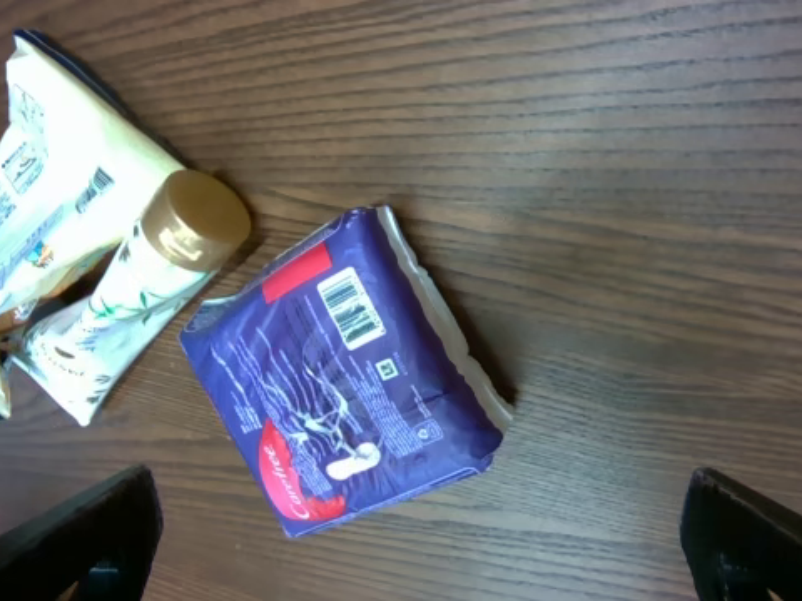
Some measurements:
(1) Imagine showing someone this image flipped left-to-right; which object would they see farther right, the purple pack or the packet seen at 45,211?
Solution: The packet.
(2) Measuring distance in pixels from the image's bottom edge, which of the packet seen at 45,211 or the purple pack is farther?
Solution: The packet.
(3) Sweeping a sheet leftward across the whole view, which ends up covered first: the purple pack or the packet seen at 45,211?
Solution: The purple pack.
